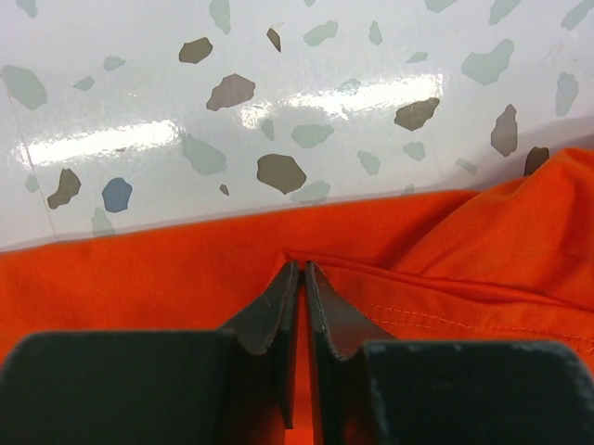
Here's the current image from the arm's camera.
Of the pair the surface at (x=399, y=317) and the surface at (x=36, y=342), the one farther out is the surface at (x=399, y=317).
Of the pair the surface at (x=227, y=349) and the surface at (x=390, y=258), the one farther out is the surface at (x=390, y=258).
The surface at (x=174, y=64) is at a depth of 14 cm.
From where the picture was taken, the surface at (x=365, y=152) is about 15 cm away.
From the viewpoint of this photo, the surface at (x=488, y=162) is 16 cm away.
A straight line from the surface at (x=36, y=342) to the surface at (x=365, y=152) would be 14 cm long.
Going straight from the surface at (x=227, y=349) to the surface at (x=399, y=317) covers 12 cm.
